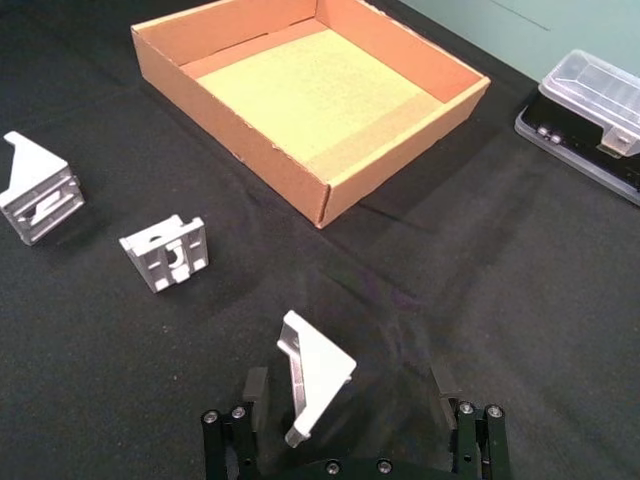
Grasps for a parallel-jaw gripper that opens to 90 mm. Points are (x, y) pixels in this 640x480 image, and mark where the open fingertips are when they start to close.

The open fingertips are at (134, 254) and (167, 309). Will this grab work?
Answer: Yes

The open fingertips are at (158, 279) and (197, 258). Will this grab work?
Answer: No

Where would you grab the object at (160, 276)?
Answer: [[106, 311], [238, 231]]

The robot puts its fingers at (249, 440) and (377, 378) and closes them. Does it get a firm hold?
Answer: Yes

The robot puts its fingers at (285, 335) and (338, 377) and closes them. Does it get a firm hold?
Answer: No

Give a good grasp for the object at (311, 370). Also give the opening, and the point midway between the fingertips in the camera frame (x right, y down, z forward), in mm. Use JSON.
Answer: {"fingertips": [[266, 369], [356, 411]], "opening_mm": 48, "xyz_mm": [-4, 73, 192]}

